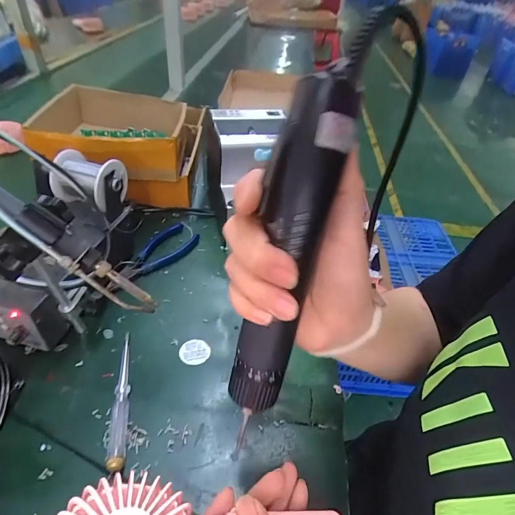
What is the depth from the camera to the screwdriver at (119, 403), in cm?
34.3
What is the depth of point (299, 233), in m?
0.184
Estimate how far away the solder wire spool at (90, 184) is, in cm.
42.9
